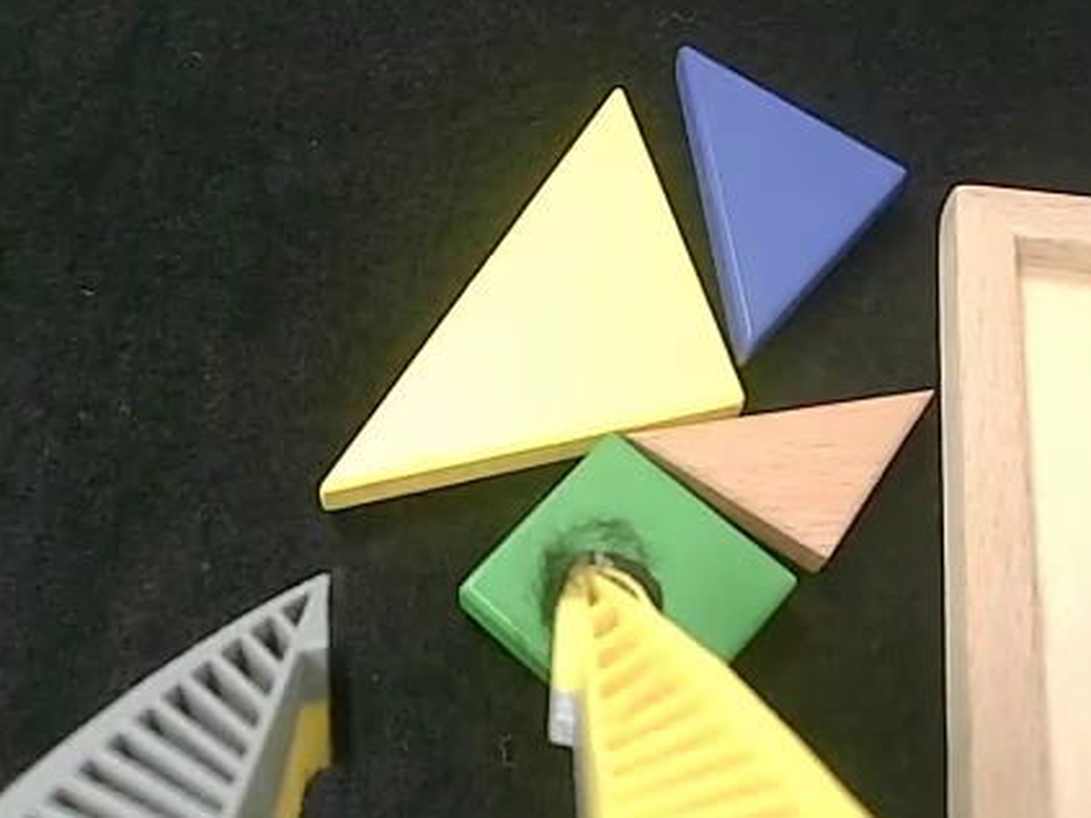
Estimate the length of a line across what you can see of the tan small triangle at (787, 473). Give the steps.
Physical span ~ 2.4 cm
Edge pixels: (779, 410), (800, 566)
Apparent span = sqrt((800 - 779)**2 + (566 - 410)**2) = 157 px
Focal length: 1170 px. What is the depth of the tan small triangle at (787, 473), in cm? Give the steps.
Depth = focal length * physical span / apparent span = 1170 * 2.4 / 157 = 17.9 cm
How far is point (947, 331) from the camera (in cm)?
19.2
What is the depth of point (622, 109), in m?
0.211
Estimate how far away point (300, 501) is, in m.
0.185
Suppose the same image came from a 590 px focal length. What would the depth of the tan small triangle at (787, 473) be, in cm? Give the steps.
Depth = focal length * physical span / apparent span = 590 * 2.4 / 157 = 9.0 cm
